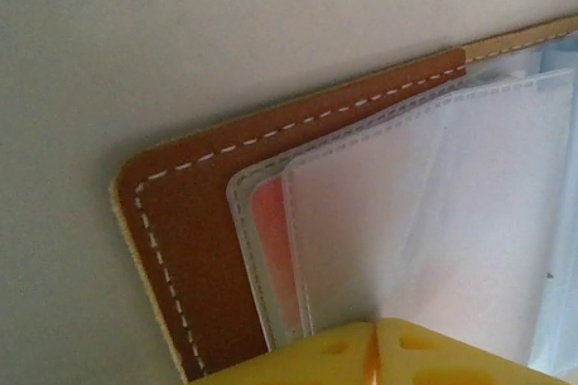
What lateral offset separates the reddish tint at (270, 249) from the gripper's fingertips?
1.5 cm left
How far off is the reddish tint at (270, 249) from whoever took this picture?
7.2 cm
